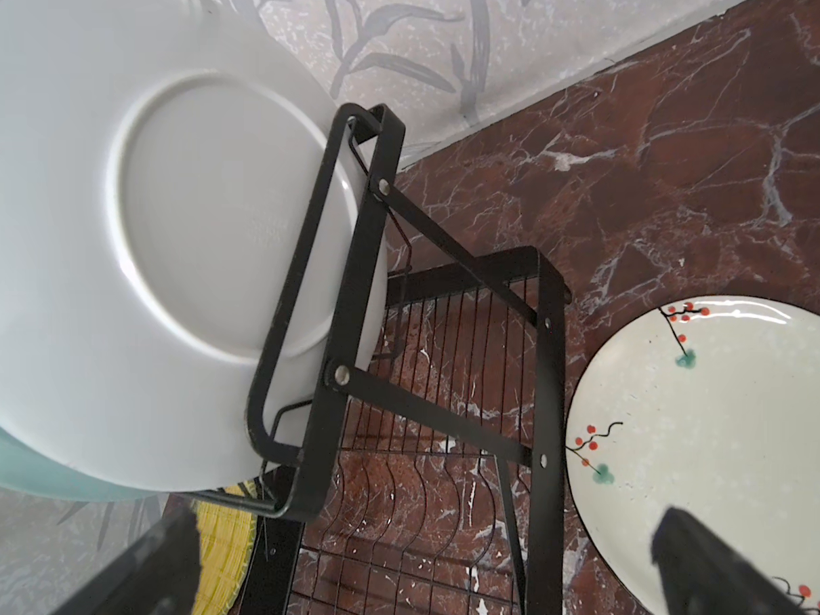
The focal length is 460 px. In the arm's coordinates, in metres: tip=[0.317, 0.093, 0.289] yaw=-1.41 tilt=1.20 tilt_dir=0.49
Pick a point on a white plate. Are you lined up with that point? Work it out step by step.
White plate: at (110, 149)
Spot straight below the gripper: (724, 585)
Error right in the image ≈ -0.079 m
Error up in the image ≈ 0.103 m
Image right, in the arm's axes = (cos(yaw), sin(yaw)) = (cos(-1.41), sin(-1.41)) = (0.160, -0.987)
Image up, in the arm's axes = (-sin(yaw), cos(yaw)) = (0.987, 0.160)
Move = error right × image right + error up × image up = -0.079 × (0.160, -0.987) + 0.103 × (0.987, 0.160) = (0.089, 0.094) m
Goal = tip + move = (0.317, 0.093) + (0.089, 0.094) = (0.406, 0.187) m
Length of the move = √(0.089² + 0.094²) = 0.129 m
Lined up (within 0.02 m)? 0.129 ≥ 0.02, so no
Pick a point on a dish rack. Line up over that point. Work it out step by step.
Dish rack: at (400, 561)
Spot straight below the gripper: (724, 585)
Error right in the image ≈ -0.256 m
Error up in the image ≈ 0.021 m
Image right, in the arm's axes = (cos(yaw), sin(yaw)) = (cos(-1.41), sin(-1.41)) = (0.160, -0.987)
Image up, in the arm's axes = (-sin(yaw), cos(yaw)) = (0.987, 0.160)
Move = error right × image right + error up × image up = -0.256 × (0.160, -0.987) + 0.021 × (0.987, 0.160) = (-0.020, 0.256) m
Goal = tip + move = (0.317, 0.093) + (-0.020, 0.256) = (0.297, 0.349) m
Length of the move = √((-0.020)² + 0.256²) = 0.257 m
Already lined up (within 0.02 m)? 0.257 ≥ 0.02, so no
